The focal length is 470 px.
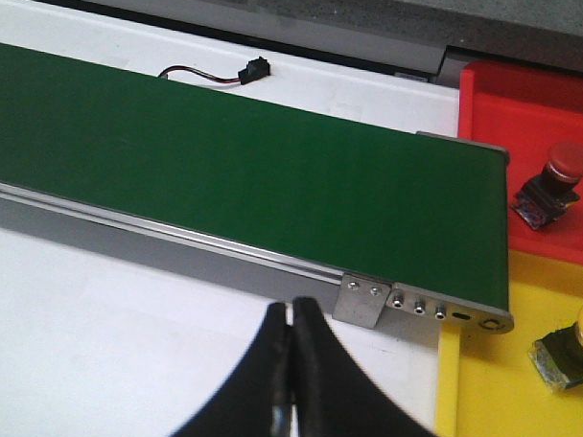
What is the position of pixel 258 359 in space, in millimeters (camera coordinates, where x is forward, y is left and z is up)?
(86, 6, -26)

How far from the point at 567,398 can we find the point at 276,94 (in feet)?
1.279

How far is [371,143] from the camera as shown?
396mm

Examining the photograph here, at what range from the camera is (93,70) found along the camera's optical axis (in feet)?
1.430

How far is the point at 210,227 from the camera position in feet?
1.117

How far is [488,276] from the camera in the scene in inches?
12.71

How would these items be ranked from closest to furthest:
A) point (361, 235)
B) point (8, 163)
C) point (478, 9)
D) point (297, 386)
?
point (297, 386)
point (361, 235)
point (8, 163)
point (478, 9)

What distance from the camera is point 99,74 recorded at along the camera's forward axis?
434 millimetres

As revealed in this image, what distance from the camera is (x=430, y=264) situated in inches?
12.89

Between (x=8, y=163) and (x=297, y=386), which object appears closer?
(x=297, y=386)

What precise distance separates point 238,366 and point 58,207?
323 millimetres

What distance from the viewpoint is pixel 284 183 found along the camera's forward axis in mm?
368

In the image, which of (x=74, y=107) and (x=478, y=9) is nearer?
(x=74, y=107)

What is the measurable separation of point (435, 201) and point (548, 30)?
9.51 inches

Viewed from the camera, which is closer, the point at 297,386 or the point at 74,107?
the point at 297,386

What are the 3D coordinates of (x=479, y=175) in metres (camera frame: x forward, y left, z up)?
(0.377, -0.151, 0.034)

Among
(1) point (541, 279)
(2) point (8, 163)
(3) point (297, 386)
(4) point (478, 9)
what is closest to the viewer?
(3) point (297, 386)

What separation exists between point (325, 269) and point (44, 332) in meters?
0.220

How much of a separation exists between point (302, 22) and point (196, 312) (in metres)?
0.364

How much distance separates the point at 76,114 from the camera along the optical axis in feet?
1.317

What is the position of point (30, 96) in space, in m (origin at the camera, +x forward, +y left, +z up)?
(0.412, 0.228, 0.107)

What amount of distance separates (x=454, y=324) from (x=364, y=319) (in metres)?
0.065

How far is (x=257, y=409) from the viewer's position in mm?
71
